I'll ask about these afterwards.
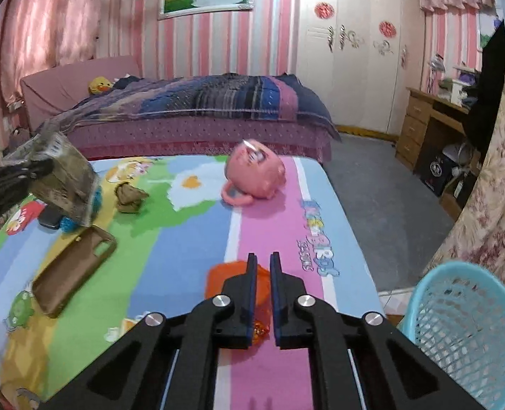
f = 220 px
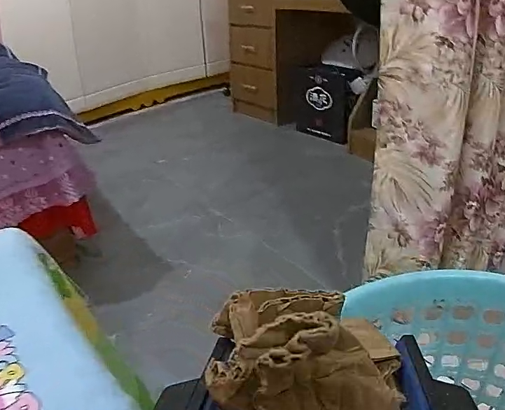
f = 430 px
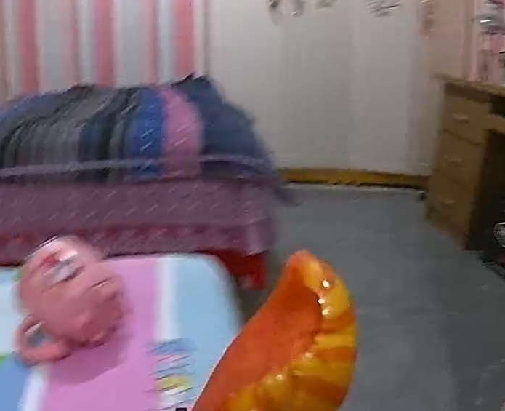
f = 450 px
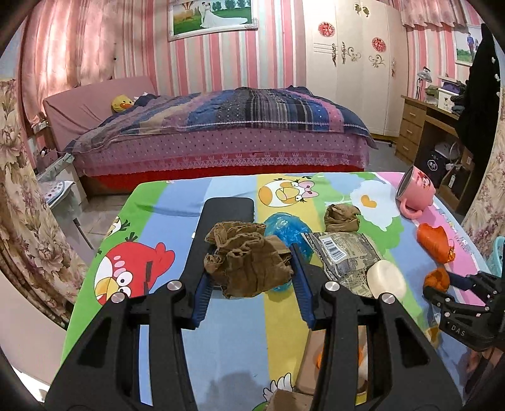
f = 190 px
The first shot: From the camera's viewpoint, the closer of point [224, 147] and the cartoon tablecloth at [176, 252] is the cartoon tablecloth at [176, 252].
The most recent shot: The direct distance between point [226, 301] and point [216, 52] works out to 3045 mm.
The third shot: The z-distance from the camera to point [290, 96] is 2468 mm.
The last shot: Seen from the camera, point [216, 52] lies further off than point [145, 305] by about 2121 mm.
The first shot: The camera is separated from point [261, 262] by 239 mm.
